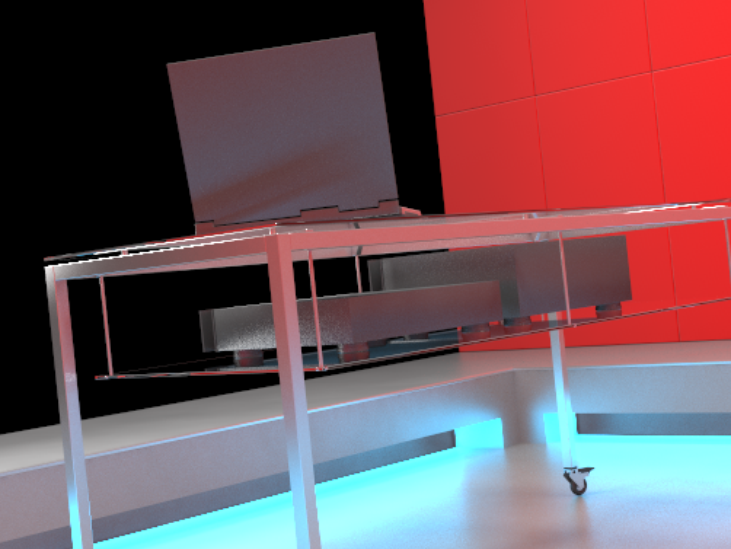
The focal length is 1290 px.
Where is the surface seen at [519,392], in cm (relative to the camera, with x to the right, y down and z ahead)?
(51, 39, 436)

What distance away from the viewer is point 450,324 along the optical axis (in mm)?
2335

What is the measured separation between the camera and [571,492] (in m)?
3.36

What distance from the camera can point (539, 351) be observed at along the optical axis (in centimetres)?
508

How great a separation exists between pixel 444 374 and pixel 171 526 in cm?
132

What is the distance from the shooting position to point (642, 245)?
4.93 metres

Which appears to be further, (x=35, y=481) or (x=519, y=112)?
(x=519, y=112)

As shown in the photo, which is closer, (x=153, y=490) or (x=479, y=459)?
(x=153, y=490)

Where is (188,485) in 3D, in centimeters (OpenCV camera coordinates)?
(-45, 53, 324)

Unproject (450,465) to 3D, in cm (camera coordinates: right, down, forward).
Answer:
(26, 59, 402)

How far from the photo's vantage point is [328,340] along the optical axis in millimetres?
2164

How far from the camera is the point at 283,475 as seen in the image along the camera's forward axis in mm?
3782

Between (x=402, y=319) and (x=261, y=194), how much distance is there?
34 cm

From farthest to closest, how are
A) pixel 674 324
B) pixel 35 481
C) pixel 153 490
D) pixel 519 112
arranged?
pixel 519 112 → pixel 674 324 → pixel 153 490 → pixel 35 481

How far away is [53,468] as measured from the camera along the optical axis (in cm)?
292

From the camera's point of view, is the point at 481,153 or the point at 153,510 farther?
the point at 481,153

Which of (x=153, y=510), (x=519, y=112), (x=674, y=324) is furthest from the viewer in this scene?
(x=519, y=112)

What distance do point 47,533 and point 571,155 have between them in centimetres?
275

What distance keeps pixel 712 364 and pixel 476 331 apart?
5.61ft

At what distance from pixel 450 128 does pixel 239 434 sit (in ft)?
7.91

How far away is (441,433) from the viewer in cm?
438

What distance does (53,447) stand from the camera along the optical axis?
128 inches

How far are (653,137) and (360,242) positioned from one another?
3.17 meters
